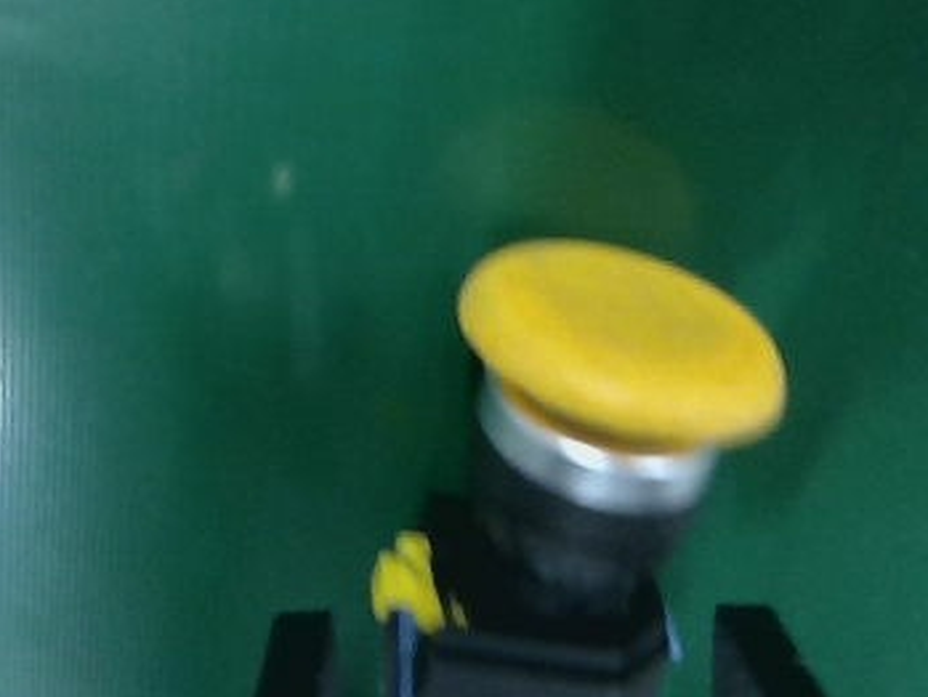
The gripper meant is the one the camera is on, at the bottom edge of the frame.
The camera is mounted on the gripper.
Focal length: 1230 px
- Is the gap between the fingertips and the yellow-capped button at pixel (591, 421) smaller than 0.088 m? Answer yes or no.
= Yes
